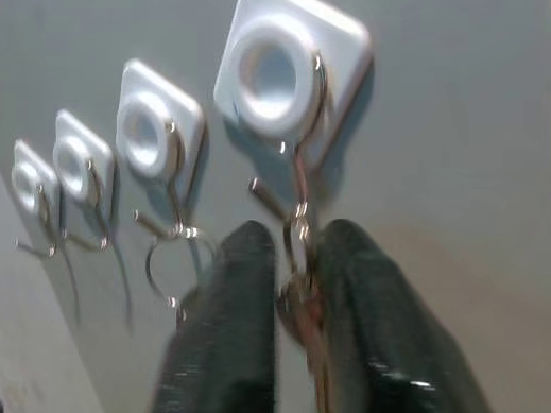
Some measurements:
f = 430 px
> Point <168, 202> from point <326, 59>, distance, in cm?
8.9cm
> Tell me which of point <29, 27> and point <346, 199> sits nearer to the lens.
point <346, 199>
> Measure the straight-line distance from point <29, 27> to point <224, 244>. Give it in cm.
17.2cm
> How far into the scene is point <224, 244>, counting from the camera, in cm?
8.8cm
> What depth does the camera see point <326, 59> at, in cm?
10.7cm
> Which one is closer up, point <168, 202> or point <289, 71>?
point <289, 71>
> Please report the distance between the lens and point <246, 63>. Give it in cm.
11.9cm
